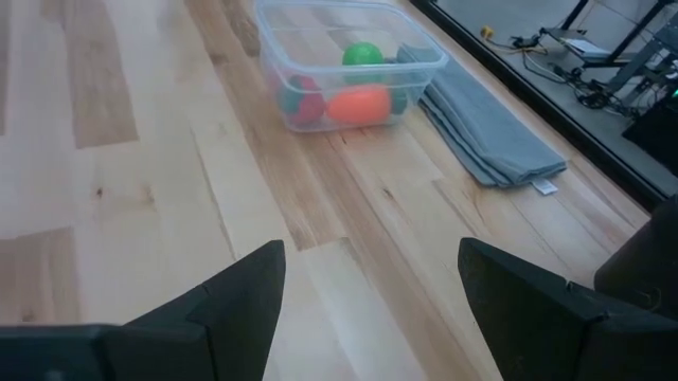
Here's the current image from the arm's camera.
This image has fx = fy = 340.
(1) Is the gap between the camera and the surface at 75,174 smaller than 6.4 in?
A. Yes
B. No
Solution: B.
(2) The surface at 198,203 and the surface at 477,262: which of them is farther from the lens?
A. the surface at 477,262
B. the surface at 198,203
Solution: B.
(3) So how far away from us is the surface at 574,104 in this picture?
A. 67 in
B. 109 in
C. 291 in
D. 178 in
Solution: B.
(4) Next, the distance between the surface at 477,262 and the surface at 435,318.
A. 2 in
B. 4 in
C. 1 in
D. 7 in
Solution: D.
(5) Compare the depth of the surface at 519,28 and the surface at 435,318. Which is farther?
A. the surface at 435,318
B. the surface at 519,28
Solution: B.
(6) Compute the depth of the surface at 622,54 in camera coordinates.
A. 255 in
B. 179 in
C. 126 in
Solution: C.
